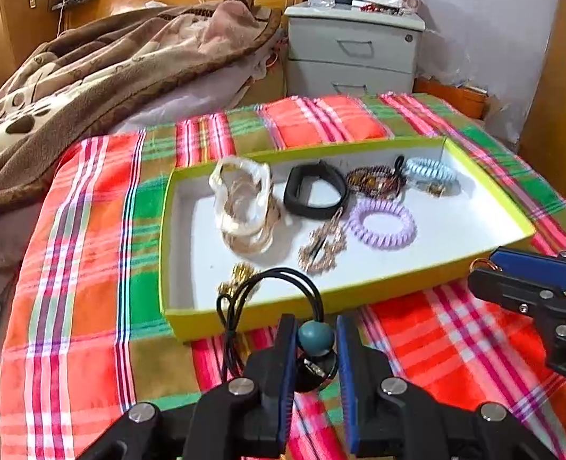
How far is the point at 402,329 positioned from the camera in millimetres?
195

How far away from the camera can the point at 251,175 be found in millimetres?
261

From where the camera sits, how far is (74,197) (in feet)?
0.98

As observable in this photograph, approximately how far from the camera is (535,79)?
997 mm

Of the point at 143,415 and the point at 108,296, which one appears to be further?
the point at 108,296

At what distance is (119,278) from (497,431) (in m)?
0.25

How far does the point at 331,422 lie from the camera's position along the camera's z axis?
0.16m

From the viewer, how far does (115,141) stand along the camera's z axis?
0.37 m

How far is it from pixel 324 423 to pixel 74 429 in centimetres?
15.6

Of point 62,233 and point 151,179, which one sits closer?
point 62,233

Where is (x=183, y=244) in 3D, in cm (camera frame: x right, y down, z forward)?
(-7.9, 1.1, 24.9)

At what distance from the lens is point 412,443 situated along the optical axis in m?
0.05

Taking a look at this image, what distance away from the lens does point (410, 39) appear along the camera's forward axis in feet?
2.49

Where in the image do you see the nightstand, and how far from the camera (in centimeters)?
[354,25], 77.7 centimeters

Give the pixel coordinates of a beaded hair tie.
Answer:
(315, 337)

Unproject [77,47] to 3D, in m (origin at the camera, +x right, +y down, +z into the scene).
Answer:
(-0.856, -0.738, 0.980)

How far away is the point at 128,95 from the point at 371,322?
552 millimetres

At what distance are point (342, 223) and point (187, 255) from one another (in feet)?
0.41
